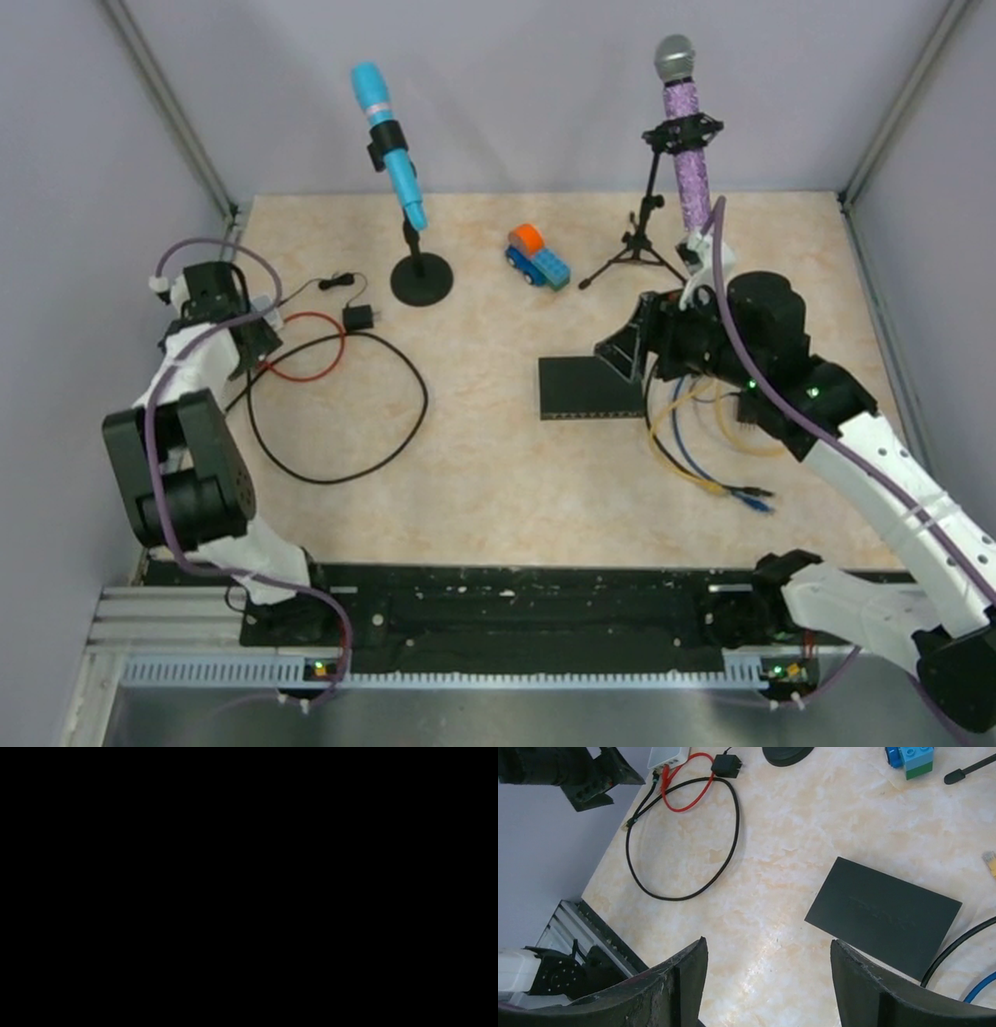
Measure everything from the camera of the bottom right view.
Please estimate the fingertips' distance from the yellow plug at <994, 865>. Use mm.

Estimated at 309 mm.

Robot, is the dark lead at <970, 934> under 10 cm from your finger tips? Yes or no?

no

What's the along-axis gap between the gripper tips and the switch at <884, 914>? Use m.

Close to 0.132 m.

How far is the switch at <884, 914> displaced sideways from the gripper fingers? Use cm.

Something like 13.5 cm to the right.

